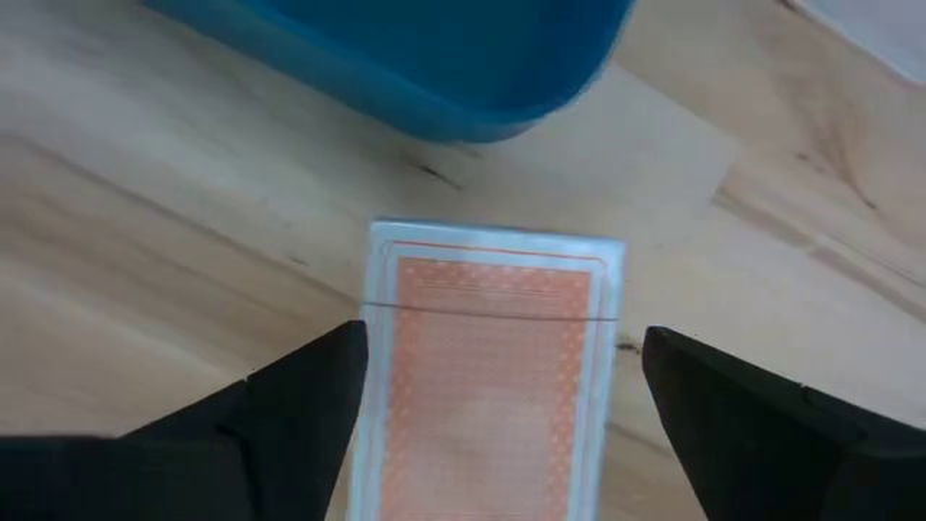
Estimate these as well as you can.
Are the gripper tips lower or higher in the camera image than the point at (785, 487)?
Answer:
higher
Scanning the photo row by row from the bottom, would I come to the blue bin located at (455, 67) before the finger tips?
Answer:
no
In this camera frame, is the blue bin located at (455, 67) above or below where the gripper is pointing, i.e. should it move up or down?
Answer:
up
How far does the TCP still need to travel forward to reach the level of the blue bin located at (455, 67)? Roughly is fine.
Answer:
5 cm
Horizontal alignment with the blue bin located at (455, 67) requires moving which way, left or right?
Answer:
left
